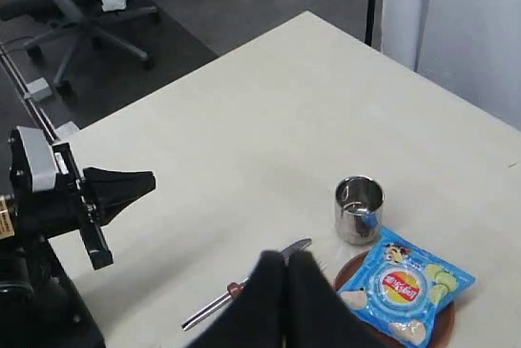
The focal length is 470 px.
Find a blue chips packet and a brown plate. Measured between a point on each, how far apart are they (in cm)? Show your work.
Blue chips packet: at (402, 285), depth ≈ 58.1 cm
Brown plate: at (444, 321), depth ≈ 58.1 cm
Gap in the image plane ≈ 6.7 cm
Depth gap = 58.1 - 58.1 = 0.0 cm
Straight-line distance = √(gap in the image plane² + depth gap²) = √(6.7² + 0.0²) = 6.7 cm
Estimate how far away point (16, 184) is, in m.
0.492
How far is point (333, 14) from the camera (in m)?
2.313
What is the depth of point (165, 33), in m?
2.344
